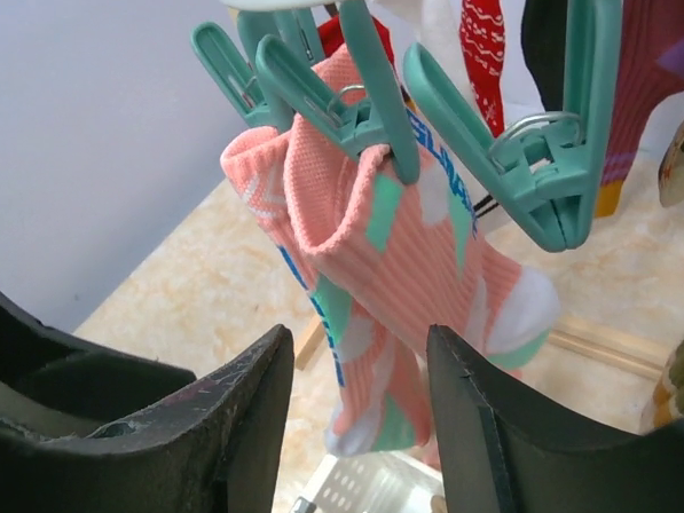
**Question:** Quick one: depth of the point at (635, 391)?
**Answer:** The point at (635, 391) sits about 415 millimeters away.

**Question:** How far is the pink sock at (394, 251) from where the picture was taken?
**Answer:** 163 millimeters or so.

**Question:** What's the range from the camera to the teal clip at (370, 115)?
**Answer:** Its depth is about 147 millimeters.

**Question:** I'd like to know which is nearer the camera: the point at (378, 394) or the point at (369, 179).
**Answer:** The point at (369, 179), by the look of it.

